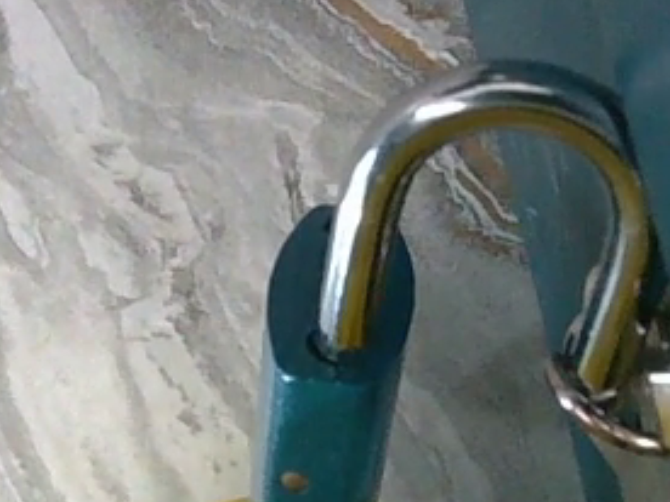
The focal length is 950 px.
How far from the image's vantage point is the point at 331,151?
11.3 centimetres

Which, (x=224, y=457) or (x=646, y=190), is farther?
(x=224, y=457)

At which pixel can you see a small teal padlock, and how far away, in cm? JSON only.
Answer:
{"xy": [324, 374], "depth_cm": 7.0}

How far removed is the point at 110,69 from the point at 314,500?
63 mm

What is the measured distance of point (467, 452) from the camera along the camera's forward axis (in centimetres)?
11.2

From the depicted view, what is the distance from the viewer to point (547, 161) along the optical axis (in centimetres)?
9.3

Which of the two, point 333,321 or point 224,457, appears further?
point 224,457

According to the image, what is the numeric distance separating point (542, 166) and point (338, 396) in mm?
37

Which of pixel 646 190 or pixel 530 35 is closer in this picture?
pixel 646 190

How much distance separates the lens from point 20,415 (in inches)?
4.49

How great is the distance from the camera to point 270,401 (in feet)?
0.239

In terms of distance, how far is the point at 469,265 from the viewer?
112 millimetres

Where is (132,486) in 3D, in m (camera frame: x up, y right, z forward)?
(-0.028, -0.024, 0.113)

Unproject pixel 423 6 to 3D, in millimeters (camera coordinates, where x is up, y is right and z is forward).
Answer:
(30, 11, 113)

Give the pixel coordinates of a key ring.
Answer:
(617,411)

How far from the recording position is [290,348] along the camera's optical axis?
71mm

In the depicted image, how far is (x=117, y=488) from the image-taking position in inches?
4.46

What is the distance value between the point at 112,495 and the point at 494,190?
0.058 meters

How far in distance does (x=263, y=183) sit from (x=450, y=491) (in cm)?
4.2
